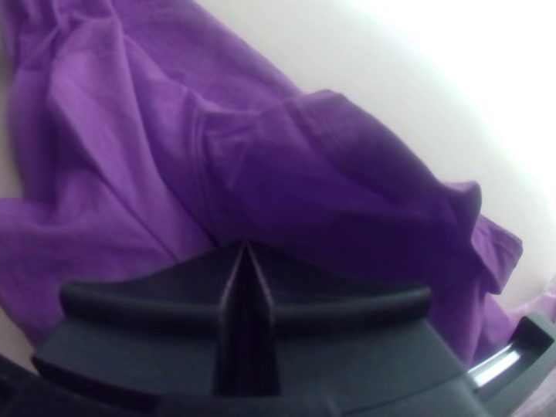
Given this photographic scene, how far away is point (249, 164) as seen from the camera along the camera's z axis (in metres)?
0.116

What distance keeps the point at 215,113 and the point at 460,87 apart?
29.3 centimetres

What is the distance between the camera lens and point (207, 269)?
0.227 ft

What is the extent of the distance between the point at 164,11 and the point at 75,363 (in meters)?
0.221

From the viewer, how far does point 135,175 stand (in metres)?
0.112

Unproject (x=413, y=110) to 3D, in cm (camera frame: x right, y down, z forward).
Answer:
(11.7, -7.9, 19.3)

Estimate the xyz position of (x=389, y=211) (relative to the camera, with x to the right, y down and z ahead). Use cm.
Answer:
(4.9, 0.2, 10.9)

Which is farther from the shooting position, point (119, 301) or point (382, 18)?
point (382, 18)

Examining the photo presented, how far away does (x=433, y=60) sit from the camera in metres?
0.242

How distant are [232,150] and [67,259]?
98mm

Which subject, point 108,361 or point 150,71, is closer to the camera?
point 108,361

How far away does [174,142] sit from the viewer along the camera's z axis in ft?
0.404

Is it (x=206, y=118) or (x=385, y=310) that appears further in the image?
(x=206, y=118)

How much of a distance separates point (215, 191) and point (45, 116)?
0.390 feet

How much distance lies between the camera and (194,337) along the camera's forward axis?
39 millimetres

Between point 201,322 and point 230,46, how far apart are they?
17.0 centimetres

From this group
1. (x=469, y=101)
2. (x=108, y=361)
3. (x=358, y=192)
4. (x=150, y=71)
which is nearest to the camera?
(x=108, y=361)

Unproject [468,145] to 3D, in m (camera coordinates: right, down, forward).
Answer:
(0.185, -0.052, 0.201)

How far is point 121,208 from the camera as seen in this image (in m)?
0.104

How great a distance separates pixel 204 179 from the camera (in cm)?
11.9

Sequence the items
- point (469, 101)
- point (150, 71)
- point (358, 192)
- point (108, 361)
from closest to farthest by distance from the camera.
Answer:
point (108, 361) < point (358, 192) < point (150, 71) < point (469, 101)

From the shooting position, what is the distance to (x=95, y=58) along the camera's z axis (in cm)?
11.9

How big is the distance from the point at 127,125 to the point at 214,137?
0.155 ft
